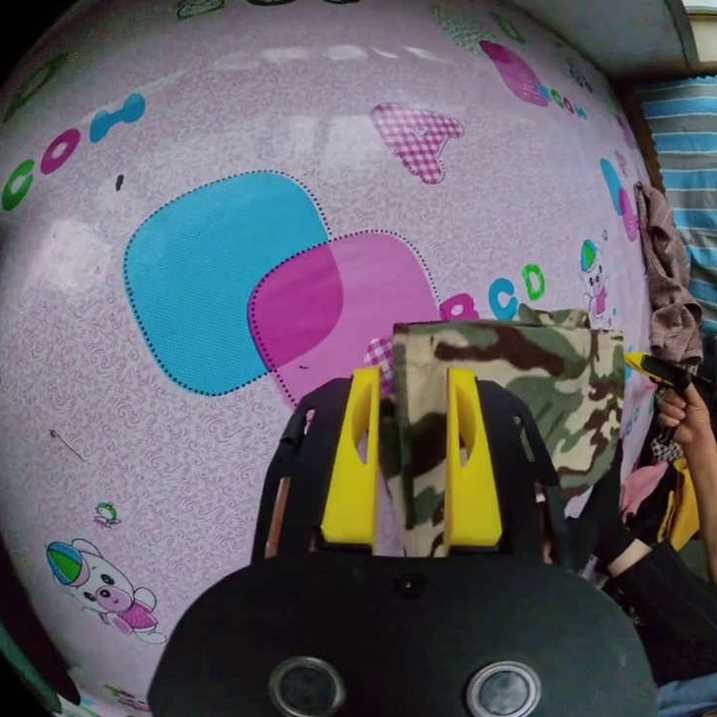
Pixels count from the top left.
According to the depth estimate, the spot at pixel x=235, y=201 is 15.9 cm from the camera.
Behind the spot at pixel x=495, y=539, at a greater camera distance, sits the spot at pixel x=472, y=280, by 17.5 cm.
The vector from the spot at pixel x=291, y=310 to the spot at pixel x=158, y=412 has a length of 11.2 cm.
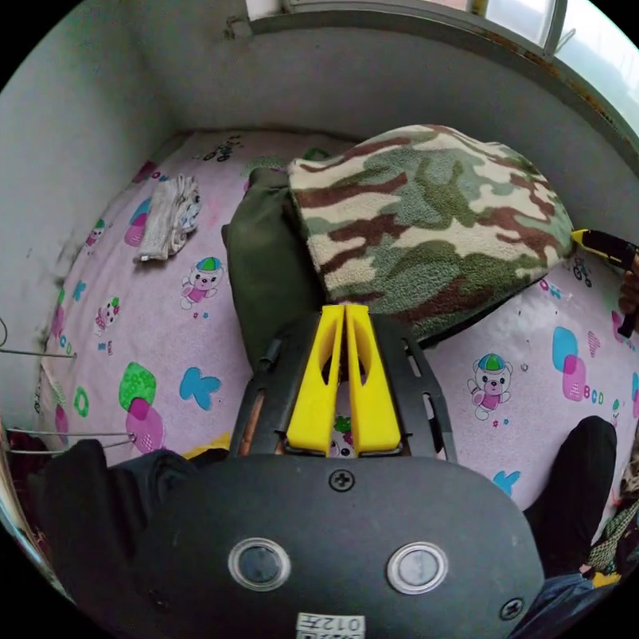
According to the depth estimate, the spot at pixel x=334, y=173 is 27.8 cm from the camera.
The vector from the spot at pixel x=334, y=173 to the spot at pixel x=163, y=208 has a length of 65.6 cm.
